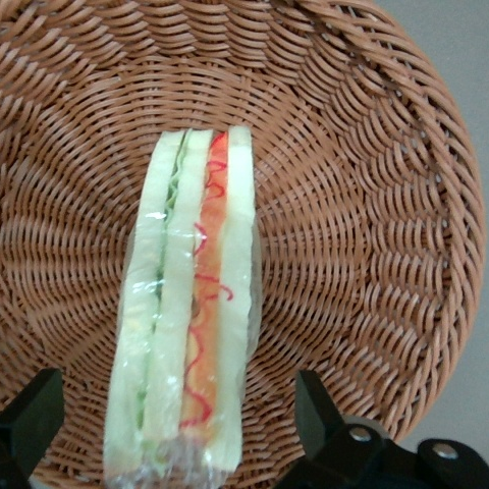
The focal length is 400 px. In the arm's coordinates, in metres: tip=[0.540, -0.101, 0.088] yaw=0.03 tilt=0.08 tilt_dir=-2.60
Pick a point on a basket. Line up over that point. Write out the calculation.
Basket: pixel (36, 111)
Spot straight below the gripper: (182, 376)
Offset right in the picture: about -0.088 m
Offset up in the picture: about 0.116 m
Picture right, in the arm's axes = (cos(yaw), sin(yaw)) = (cos(0.03), sin(0.03)) = (1.000, 0.030)
Picture up, in the arm's axes = (-sin(yaw), cos(yaw)) = (-0.030, 1.000)
Move = offset right * picture right + offset up * picture up = -0.088 * (1.000, 0.030) + 0.116 * (-0.030, 1.000) = (-0.091, 0.113) m
Goal = tip + move = (0.540, -0.101) + (-0.091, 0.113) = (0.449, 0.012) m
Distance to move = sqrt((-0.091)^2 + 0.113^2) = 0.145 m
Already lined up (within 0.02 m)? 0.145 >= 0.02, so no
